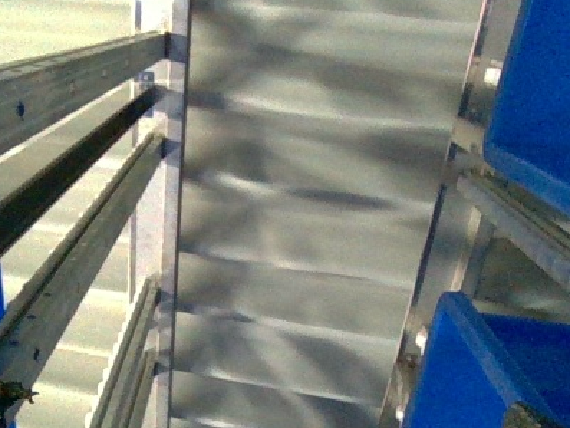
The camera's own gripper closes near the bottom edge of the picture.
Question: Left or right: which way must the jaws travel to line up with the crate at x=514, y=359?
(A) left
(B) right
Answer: (B) right

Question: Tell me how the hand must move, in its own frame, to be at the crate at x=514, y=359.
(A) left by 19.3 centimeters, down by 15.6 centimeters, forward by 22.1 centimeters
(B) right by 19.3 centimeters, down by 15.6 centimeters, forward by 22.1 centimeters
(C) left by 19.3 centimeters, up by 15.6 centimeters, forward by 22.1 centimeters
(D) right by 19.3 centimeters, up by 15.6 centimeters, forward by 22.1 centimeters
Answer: (B) right by 19.3 centimeters, down by 15.6 centimeters, forward by 22.1 centimeters

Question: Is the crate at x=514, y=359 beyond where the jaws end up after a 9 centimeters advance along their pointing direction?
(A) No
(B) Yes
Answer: (B) Yes

